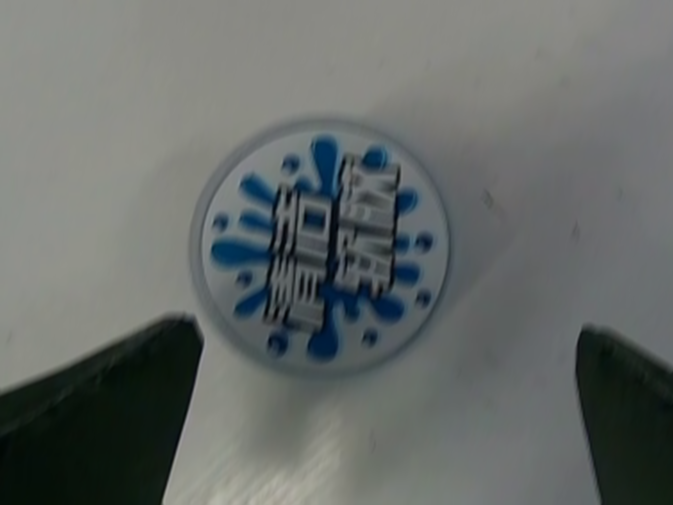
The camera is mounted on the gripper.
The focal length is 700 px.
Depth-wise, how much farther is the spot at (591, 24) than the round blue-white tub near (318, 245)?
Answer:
That's about 0.069 metres.
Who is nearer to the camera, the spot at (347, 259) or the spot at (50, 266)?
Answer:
The closer one is the spot at (347, 259).
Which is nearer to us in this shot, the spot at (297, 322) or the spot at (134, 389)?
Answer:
The spot at (134, 389) is in front.
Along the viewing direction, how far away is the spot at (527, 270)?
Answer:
It's roughly 0.227 metres from the lens.
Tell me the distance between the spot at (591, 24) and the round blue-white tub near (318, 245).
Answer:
It's about 0.139 metres.
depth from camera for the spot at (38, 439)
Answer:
About 0.093 metres.
